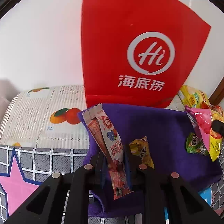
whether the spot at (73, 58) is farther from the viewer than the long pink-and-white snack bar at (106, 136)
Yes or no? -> yes
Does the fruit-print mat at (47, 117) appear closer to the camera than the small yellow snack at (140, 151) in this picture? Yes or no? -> no
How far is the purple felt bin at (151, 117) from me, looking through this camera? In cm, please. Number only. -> 23.4
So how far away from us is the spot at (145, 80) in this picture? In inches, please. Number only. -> 7.6
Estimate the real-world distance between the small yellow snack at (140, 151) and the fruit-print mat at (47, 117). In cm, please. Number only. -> 22.4
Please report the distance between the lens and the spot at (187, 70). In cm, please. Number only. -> 17.0
